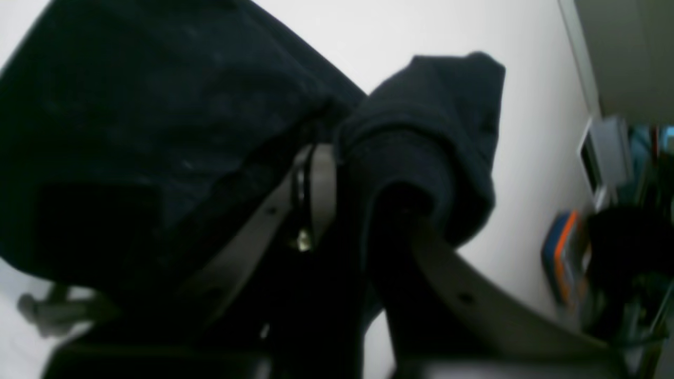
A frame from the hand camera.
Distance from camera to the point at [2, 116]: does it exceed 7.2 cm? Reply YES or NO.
YES

